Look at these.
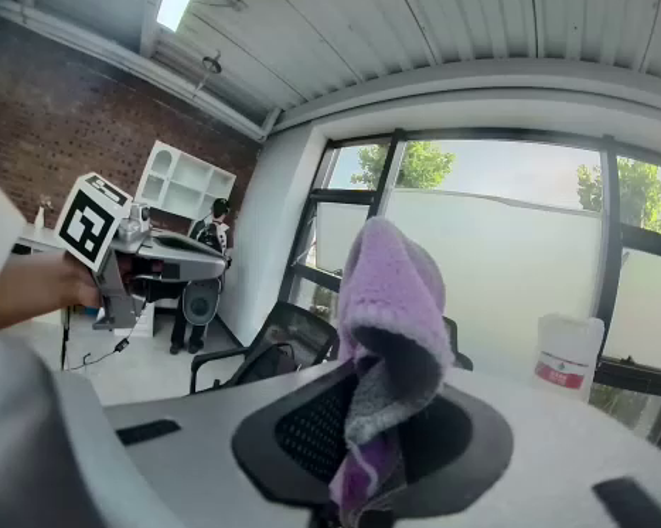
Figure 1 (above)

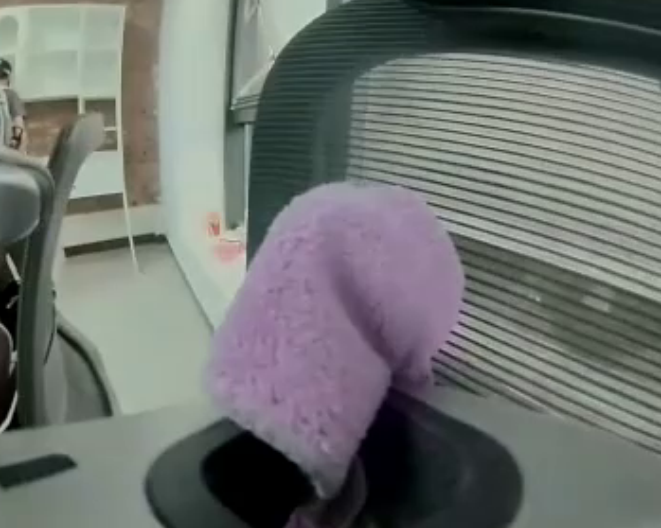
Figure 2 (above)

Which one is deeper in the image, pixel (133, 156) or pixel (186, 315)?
Probably pixel (133, 156).

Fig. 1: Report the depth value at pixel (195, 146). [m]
Approximately 2.36m.

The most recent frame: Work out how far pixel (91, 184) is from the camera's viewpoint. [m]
That's 1.80m.

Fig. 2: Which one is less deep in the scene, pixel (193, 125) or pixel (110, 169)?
The closer one is pixel (193, 125).

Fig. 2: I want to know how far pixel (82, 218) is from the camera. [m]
Close to 1.87m.

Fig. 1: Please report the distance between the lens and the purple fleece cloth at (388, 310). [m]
It's roughly 0.07m from the lens.

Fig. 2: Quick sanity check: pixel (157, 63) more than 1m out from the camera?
yes

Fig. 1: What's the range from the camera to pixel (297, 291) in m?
Somewhere near 2.48m.

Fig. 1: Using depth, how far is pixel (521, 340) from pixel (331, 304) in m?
About 1.69m, straight-line.

